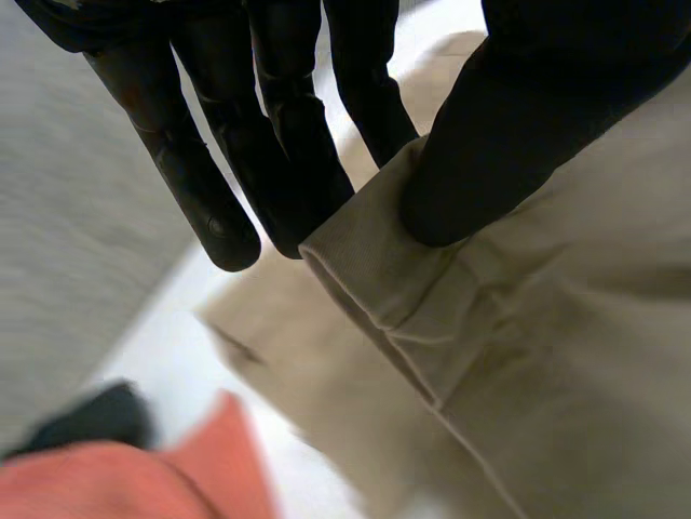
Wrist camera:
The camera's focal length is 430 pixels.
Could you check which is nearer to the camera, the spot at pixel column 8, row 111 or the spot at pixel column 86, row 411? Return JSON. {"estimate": "spot at pixel column 86, row 411"}
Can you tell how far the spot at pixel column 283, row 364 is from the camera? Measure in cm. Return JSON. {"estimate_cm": 36.8}
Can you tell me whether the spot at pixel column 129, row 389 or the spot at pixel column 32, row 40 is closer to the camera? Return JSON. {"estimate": "spot at pixel column 129, row 389"}
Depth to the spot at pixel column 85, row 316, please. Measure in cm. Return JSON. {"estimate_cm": 63.7}
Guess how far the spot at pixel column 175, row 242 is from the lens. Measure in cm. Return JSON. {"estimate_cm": 72.2}
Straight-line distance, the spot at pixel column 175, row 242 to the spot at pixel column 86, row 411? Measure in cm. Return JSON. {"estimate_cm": 37.0}
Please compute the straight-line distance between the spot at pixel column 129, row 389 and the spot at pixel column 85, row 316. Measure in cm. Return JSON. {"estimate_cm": 26.5}
